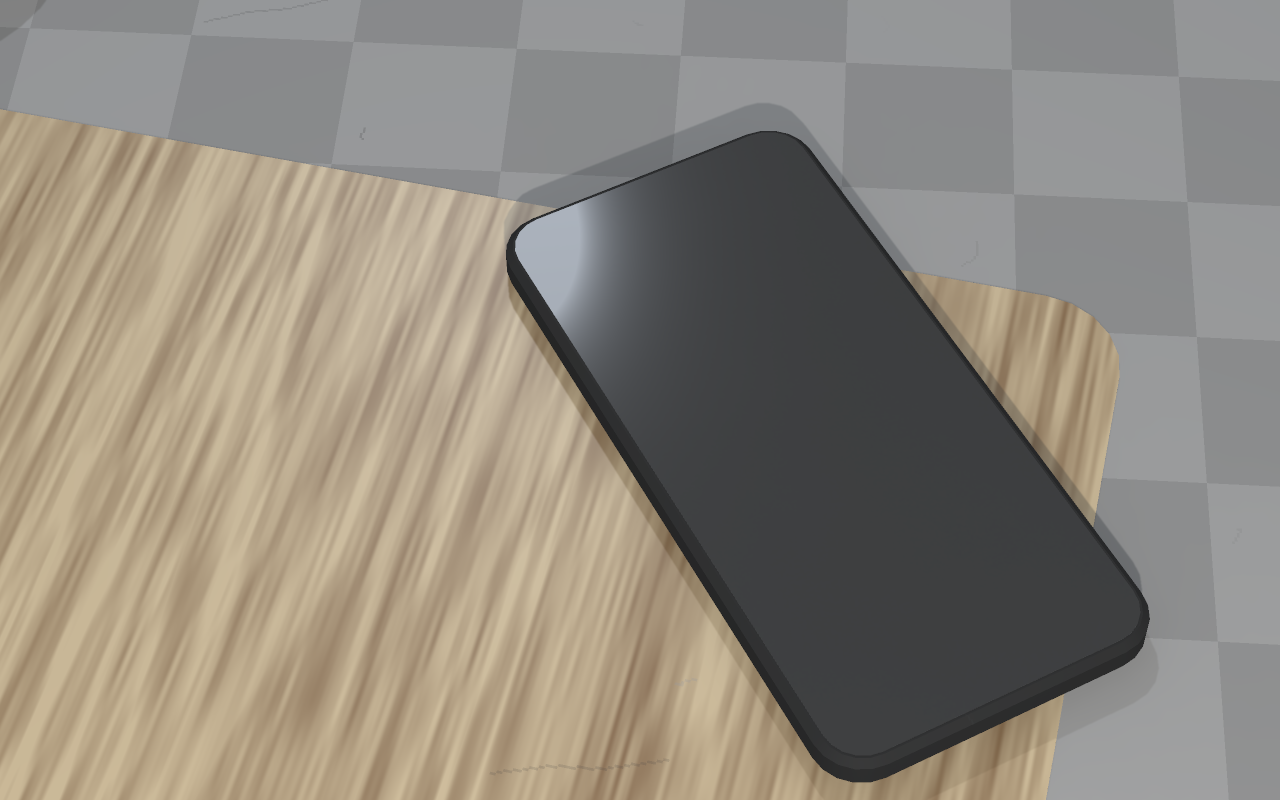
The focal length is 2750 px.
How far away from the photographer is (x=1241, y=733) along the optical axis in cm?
51.8

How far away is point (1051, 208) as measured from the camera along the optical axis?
59.7cm

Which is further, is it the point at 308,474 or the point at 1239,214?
the point at 1239,214

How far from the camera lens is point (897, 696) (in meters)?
0.513

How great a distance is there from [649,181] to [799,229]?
35 mm

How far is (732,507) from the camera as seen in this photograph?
0.540m

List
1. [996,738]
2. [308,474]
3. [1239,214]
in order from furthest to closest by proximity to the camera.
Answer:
[1239,214] > [308,474] > [996,738]

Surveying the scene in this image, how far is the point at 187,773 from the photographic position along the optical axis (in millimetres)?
514

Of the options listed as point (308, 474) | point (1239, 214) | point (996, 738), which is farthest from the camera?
point (1239, 214)

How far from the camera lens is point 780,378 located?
55.9cm

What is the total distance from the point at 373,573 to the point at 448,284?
74 millimetres

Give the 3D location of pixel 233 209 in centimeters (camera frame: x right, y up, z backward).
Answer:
(-8.8, 4.1, -59.8)

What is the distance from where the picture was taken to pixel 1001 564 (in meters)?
0.531

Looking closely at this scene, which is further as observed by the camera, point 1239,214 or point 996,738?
point 1239,214

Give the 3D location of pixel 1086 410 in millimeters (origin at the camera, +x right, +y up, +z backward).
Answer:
(91, -2, -563)

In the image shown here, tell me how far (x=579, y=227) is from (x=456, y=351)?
38mm

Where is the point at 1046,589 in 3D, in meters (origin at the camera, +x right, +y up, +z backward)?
(0.078, -0.036, -0.527)

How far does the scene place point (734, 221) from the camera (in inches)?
22.99

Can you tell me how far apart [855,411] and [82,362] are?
161mm

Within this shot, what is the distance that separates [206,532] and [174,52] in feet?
0.439

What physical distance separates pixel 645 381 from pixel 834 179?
0.075 meters

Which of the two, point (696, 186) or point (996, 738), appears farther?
point (696, 186)

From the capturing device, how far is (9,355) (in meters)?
0.575
